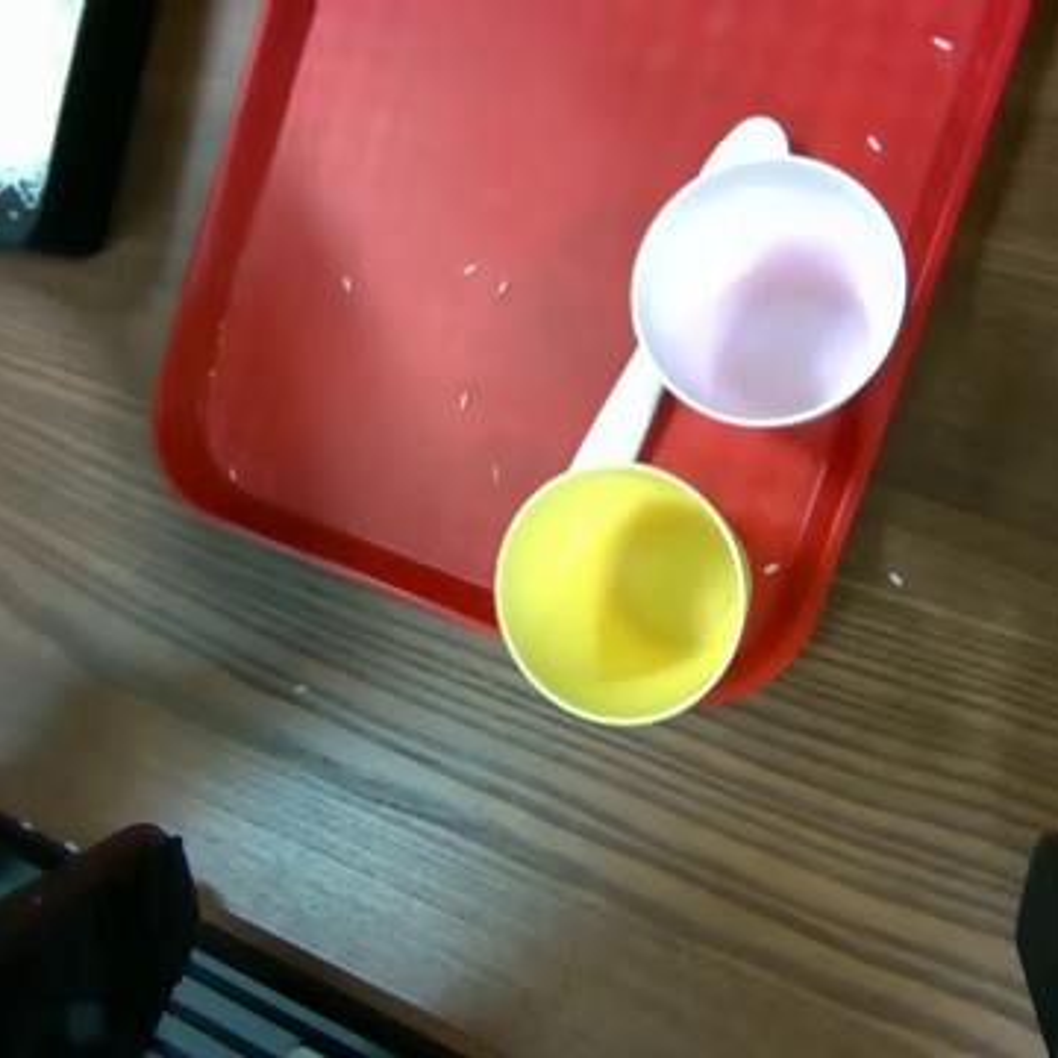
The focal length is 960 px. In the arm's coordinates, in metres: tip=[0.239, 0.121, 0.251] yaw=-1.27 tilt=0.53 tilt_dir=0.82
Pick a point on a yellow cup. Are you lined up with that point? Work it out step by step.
Yellow cup: pixel (621, 571)
Going straight down, the gripper lands at: (796, 650)
Error right in the picture ≈ -0.065 m
Error up in the picture ≈ 0.026 m
Picture right, in the arm's axes = (cos(yaw), sin(yaw)) = (cos(-1.27), sin(-1.27)) = (0.296, -0.955)
Picture up, in the arm's axes = (-sin(yaw), cos(yaw)) = (0.955, 0.296)
Move = error right × picture right + error up × picture up = -0.065 × (0.296, -0.955) + 0.026 × (0.955, 0.296) = (0.006, 0.070) m
Goal = tip + move = (0.239, 0.121) + (0.006, 0.070) = (0.245, 0.191) m
Length of the move = √(0.006² + 0.070²) = 0.070 m
Lined up (within 0.02 m)? 0.070 ≥ 0.02, so no
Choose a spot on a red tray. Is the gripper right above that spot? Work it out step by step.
Red tray: pixel (477, 133)
Going straight down, the gripper lands at: (796, 650)
Error right in the picture ≈ -0.129 m
Error up in the picture ≈ 0.202 m
Picture right, in the arm's axes = (cos(yaw), sin(yaw)) = (cos(-1.27), sin(-1.27)) = (0.296, -0.955)
Picture up, in the arm's axes = (-sin(yaw), cos(yaw)) = (0.955, 0.296)
Move = error right × picture right + error up × picture up = -0.129 × (0.296, -0.955) + 0.202 × (0.955, 0.296) = (0.155, 0.183) m
Goal = tip + move = (0.239, 0.121) + (0.155, 0.183) = (0.394, 0.304) m
Length of the move = √(0.155² + 0.183²) = 0.240 m
Lined up (within 0.02 m)? 0.240 ≥ 0.02, so no
